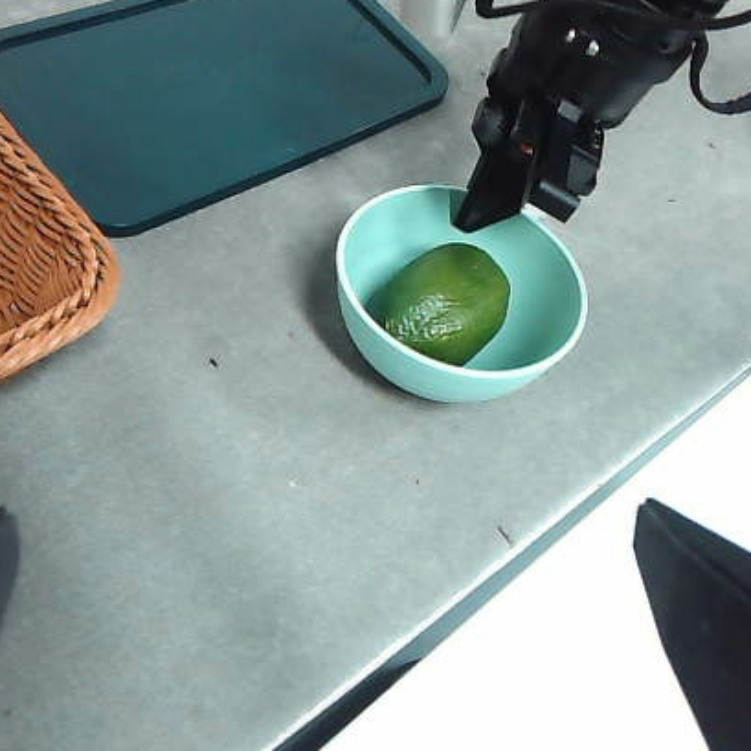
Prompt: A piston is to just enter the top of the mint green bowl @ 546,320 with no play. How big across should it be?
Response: 110 mm.

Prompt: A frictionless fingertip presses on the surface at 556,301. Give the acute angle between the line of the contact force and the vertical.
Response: 69°.

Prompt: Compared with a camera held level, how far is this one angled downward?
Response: 56°.

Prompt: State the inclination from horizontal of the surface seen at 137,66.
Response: 1°.

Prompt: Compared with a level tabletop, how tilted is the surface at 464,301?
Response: 7°.

